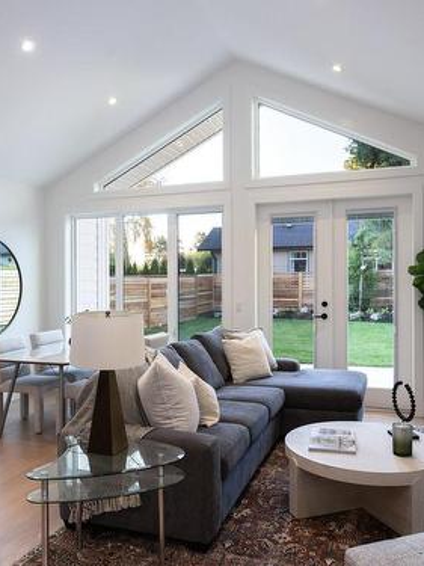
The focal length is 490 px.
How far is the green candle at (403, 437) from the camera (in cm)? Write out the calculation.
Edges: (402, 422), (402, 457)
True size ≈ 19.6 cm
Size in the image = 457 − 422 = 35 px
Depth = focal length × true size / size in the image = 490 × 19.6 / 35 = 274.4 cm
